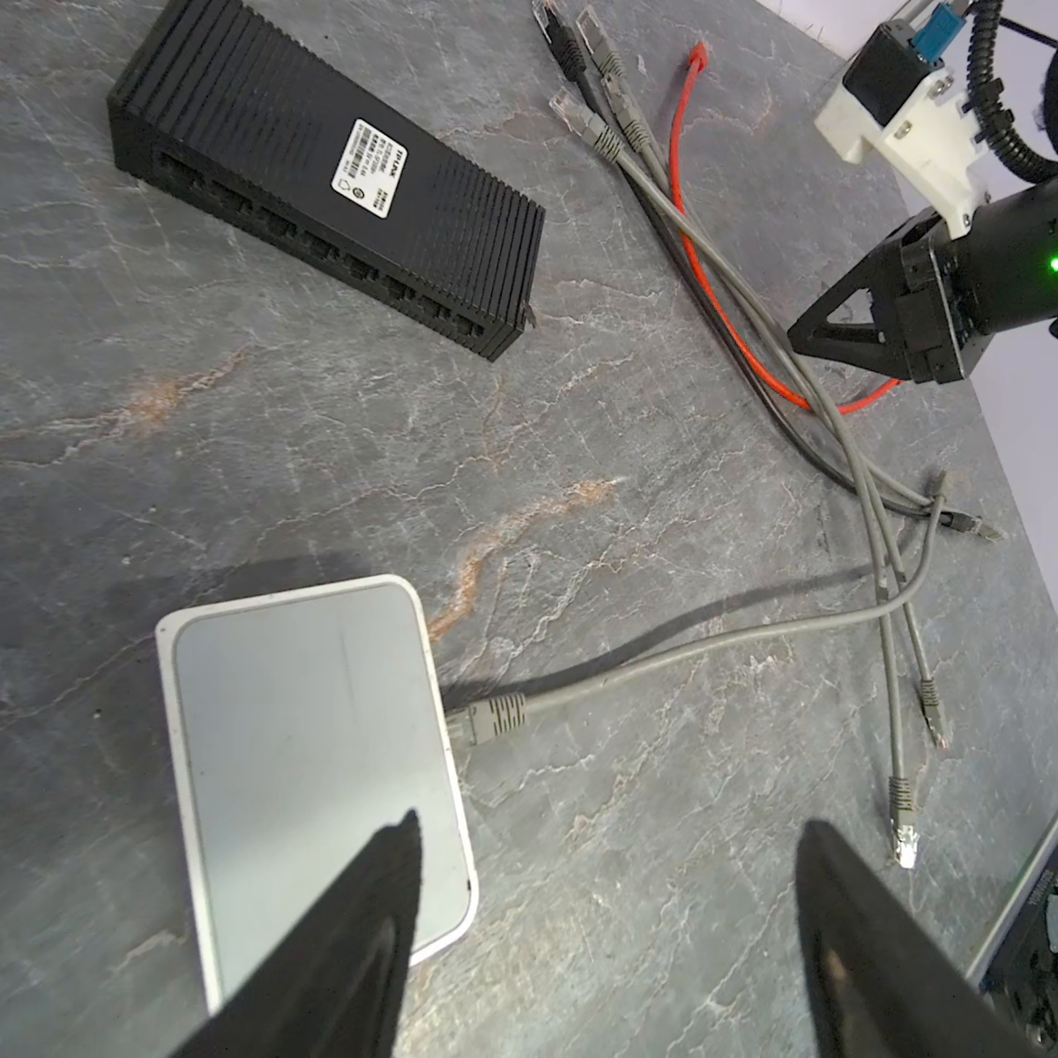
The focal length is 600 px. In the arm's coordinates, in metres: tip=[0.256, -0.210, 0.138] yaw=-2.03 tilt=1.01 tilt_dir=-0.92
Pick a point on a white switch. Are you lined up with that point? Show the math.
White switch: pixel (307, 733)
Where the gripper would land if lowered straight down: (362, 829)
Gap right in the picture ≈ -0.024 m
Gap up in the picture ≈ 0.025 m
Picture right, in the arm's axes = (cos(yaw), sin(yaw)) = (cos(-2.03), sin(-2.03)) = (-0.443, -0.896)
Picture up, in the arm's axes = (-sin(yaw), cos(yaw)) = (0.896, -0.443)
Move = gap right · picture right + gap up · picture up = -0.024 · (-0.443, -0.896) + 0.025 · (0.896, -0.443) = (0.033, 0.010) m
Goal = tip + move = (0.256, -0.210) + (0.033, 0.010) = (0.289, -0.200) m
Length of the move = √(0.033² + 0.010²) = 0.034 m
Lined up (within 0.02 m)? 0.034 ≥ 0.02, so no
